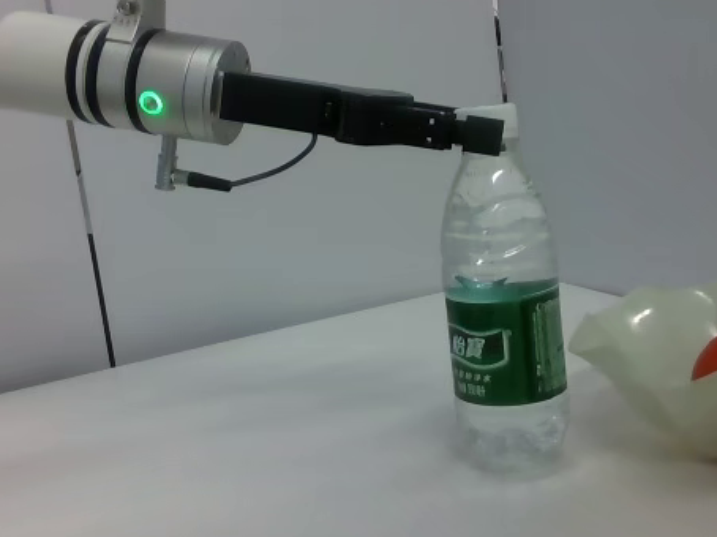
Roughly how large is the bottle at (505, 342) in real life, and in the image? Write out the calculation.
Actual size ≈ 18.4 cm
Opposite edges: (485, 106), (517, 471)
Size in the image = sqrt((517 - 485)^2 + (471 - 106)^2) = 366 px
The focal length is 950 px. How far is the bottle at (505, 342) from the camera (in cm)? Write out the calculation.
Distance from the camera = focal length * actual size / size in the image = 950 * 18.4 / 366 = 47.8 cm
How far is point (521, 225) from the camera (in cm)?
47.6
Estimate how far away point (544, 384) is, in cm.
47.5
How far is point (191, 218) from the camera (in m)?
0.851
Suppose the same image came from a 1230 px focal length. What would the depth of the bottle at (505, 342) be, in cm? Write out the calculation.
Distance from the camera = focal length * actual size / size in the image = 1230 * 18.4 / 366 = 61.8 cm
